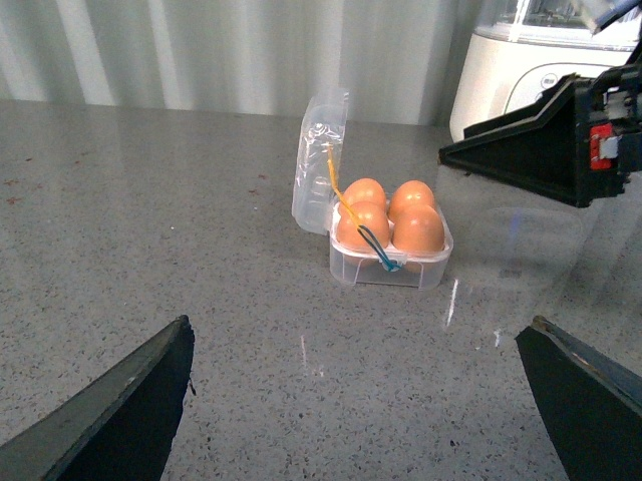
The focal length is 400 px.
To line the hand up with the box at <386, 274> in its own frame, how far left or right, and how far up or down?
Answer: Right by 4.4 centimetres, down by 11.0 centimetres.
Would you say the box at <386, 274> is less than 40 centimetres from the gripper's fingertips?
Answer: Yes.
